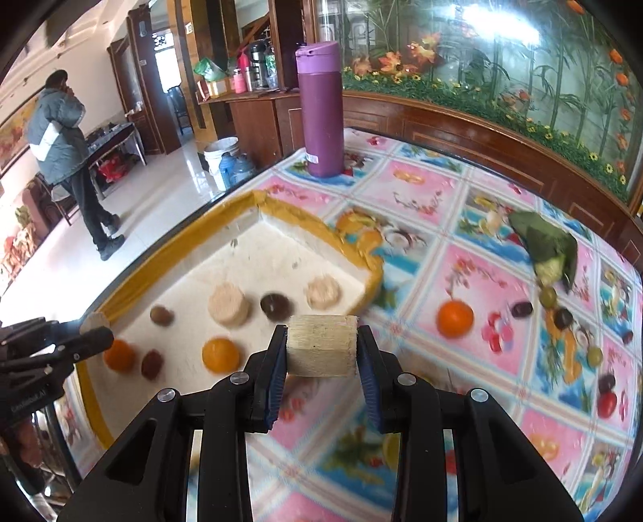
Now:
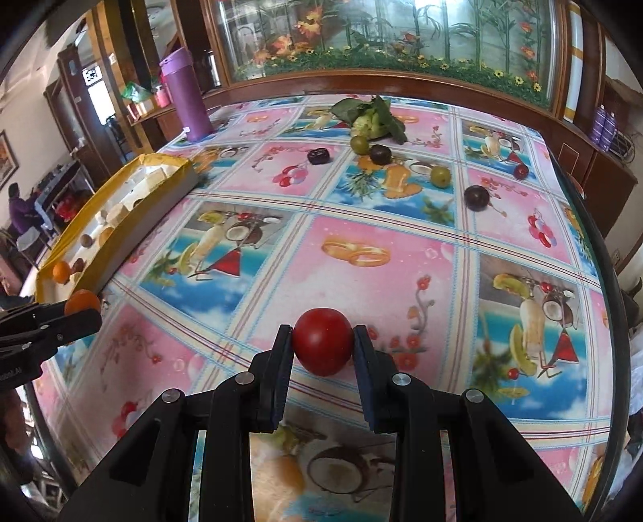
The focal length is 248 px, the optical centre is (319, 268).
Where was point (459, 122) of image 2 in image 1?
[599, 263]
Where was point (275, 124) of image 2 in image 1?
[439, 200]
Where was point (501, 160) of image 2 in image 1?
[617, 318]
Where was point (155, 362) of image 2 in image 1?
out of view
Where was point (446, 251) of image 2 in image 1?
[582, 439]
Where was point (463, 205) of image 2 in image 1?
[597, 388]
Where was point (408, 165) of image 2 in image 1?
[574, 331]
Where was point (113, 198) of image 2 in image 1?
[204, 247]
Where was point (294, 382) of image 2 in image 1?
out of view
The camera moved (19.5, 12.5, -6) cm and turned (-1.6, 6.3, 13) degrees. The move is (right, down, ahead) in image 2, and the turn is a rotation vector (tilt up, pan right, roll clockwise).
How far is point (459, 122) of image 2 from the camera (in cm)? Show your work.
In image 1: (599, 263)
Lens distortion: too large to triangulate
Estimated depth ≈ 30.5 cm
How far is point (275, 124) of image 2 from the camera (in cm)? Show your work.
In image 1: (439, 200)
Lens distortion: too large to triangulate
Estimated depth ≈ 40.0 cm
